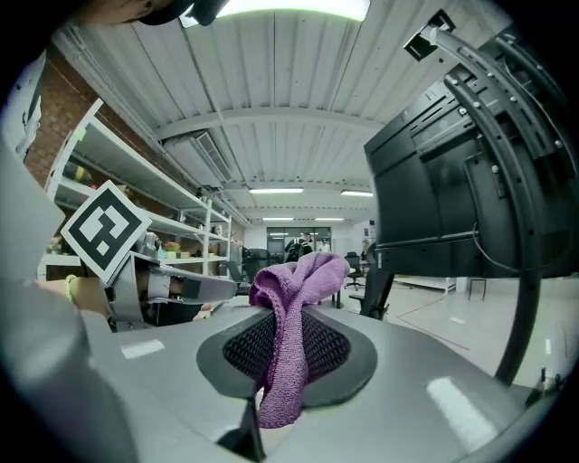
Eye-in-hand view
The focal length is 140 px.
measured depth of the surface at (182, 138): 1380 millimetres.
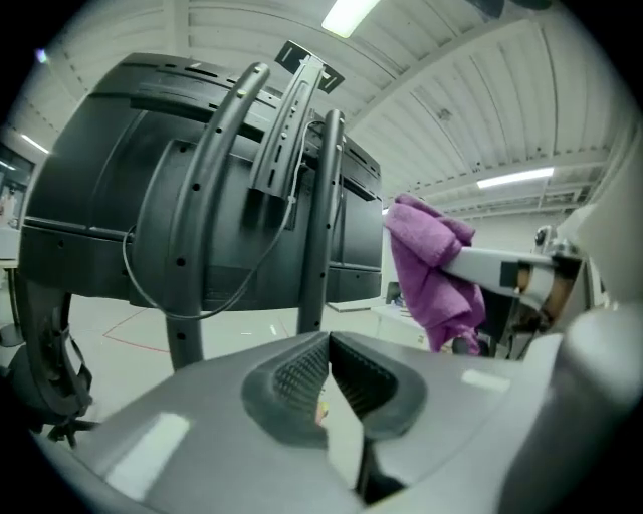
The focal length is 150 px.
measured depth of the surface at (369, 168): 453 millimetres.
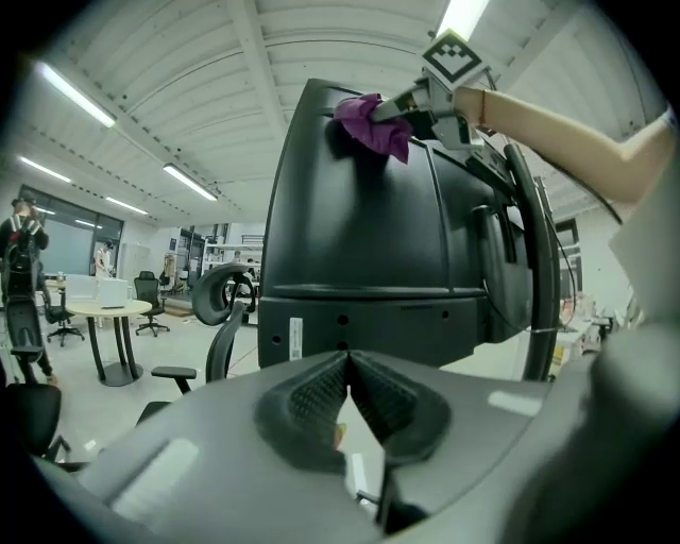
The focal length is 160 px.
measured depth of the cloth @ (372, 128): 211 millimetres.
